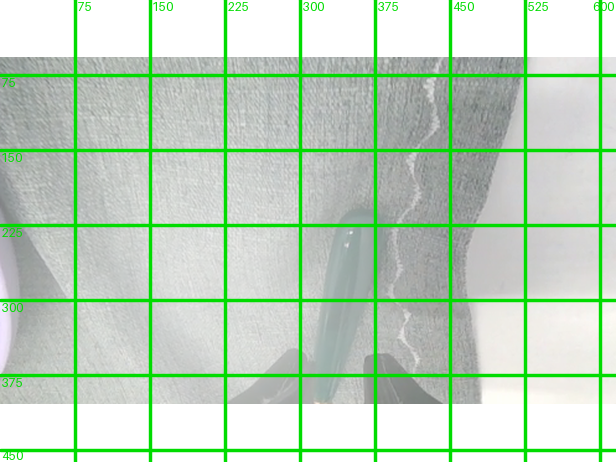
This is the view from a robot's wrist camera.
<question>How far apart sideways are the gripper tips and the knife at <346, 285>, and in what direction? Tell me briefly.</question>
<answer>Around 3 mm to the right.</answer>
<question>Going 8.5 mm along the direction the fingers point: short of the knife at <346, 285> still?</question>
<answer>Yes</answer>
